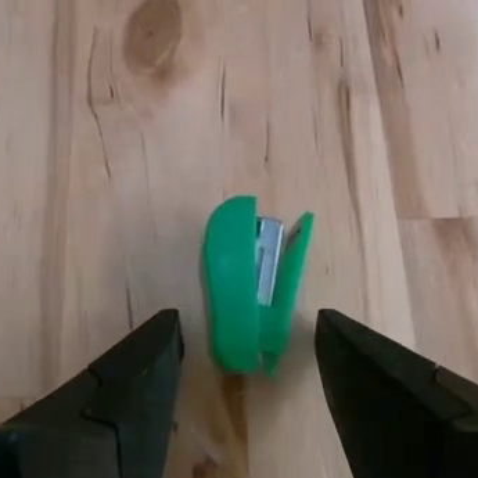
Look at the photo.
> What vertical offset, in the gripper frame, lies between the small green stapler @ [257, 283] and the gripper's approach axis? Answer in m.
0.013 meters up
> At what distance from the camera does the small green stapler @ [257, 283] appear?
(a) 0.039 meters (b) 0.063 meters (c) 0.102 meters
c
